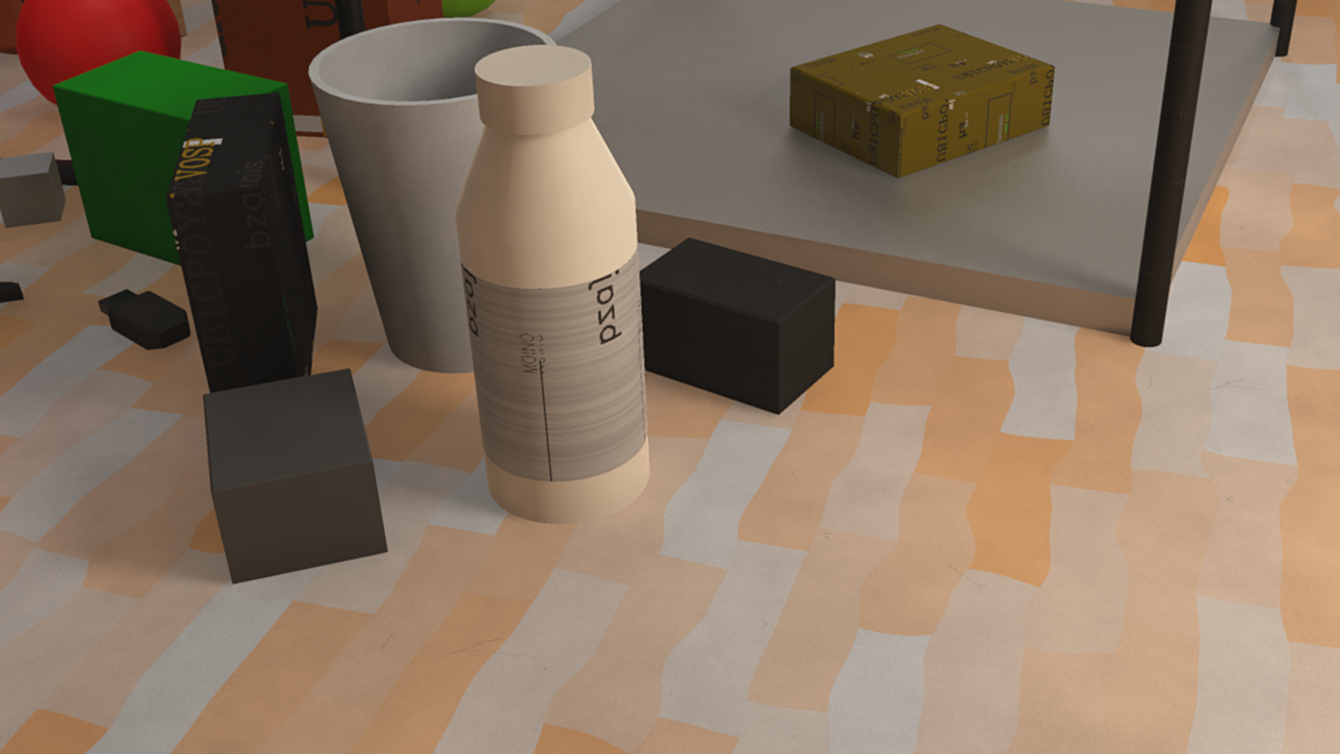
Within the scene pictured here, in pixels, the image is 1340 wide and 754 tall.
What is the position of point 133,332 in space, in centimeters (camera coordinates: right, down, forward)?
(-18.6, -1.5, 54.2)

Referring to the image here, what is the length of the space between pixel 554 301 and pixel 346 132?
4.31 inches

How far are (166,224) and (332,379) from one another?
0.554 feet

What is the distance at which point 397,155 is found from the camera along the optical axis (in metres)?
0.471

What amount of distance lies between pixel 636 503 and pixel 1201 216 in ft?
0.908

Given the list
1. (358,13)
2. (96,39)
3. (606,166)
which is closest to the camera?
(606,166)

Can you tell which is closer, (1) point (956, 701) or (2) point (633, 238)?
(1) point (956, 701)

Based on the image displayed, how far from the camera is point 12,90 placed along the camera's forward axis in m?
0.767

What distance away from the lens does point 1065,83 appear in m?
0.685

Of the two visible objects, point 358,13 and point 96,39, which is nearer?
point 358,13

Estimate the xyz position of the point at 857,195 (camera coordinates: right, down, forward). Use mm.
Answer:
(71, -69, 595)

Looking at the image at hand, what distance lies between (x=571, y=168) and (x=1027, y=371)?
0.186 m

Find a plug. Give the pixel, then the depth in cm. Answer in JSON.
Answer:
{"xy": [145, 319], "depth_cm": 54.2}

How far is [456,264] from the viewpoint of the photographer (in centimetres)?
49.5

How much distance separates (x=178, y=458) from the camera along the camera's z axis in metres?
0.485

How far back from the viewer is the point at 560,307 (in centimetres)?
41.1

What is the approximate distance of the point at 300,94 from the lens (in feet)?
2.268

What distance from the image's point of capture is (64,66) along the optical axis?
2.268 feet

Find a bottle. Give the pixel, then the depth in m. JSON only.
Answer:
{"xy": [552, 294], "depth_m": 0.409}
